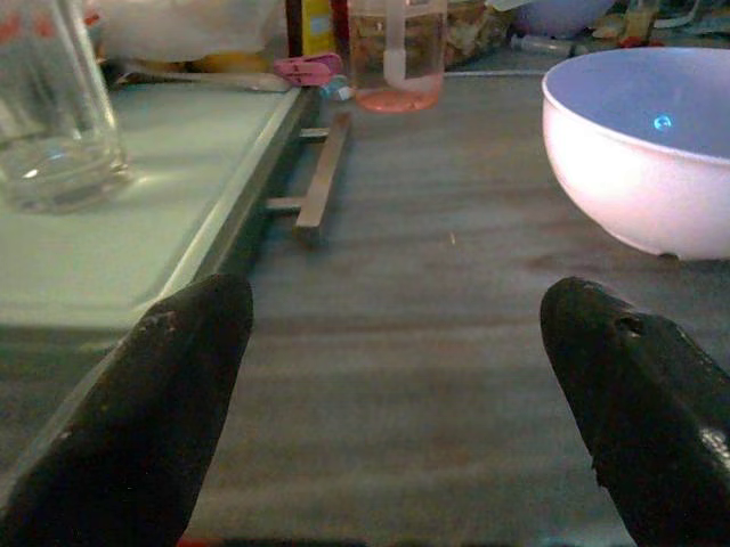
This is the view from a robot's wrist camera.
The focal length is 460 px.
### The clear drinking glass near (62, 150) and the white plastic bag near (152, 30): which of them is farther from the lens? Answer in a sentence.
The white plastic bag is more distant.

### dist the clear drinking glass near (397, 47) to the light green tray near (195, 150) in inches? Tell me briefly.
Just about 6.4in.

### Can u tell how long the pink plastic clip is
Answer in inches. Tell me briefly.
Around 1.9in long.

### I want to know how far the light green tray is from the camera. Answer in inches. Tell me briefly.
Maybe 10.4in.

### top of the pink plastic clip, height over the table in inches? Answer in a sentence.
Its top is 1.3in up.

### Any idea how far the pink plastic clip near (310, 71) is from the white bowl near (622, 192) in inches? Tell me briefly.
Roughly 9.5in in a straight line.

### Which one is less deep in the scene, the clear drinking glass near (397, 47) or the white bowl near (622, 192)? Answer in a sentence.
The white bowl is closer to the camera.

